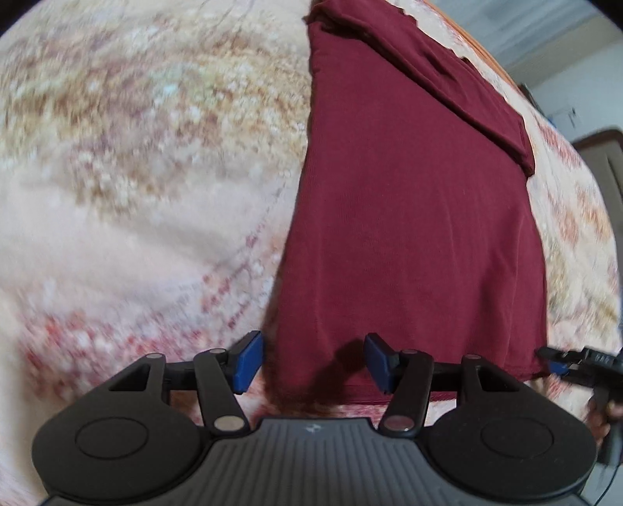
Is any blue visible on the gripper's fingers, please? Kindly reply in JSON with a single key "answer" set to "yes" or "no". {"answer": "yes"}
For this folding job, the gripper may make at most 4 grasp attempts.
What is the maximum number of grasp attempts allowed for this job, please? 4 grasp attempts
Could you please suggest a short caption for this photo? Gripper above a maroon garment on a bed
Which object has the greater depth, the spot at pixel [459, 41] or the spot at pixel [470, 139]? the spot at pixel [459, 41]
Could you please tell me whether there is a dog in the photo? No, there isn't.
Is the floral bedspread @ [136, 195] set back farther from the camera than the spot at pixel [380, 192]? no
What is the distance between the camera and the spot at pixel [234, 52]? 16.4 centimetres
